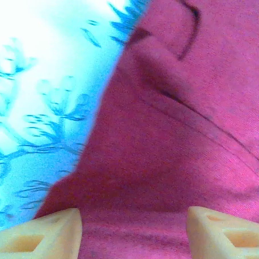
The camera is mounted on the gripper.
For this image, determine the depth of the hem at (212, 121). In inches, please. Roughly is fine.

4 in

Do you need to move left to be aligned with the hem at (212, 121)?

no

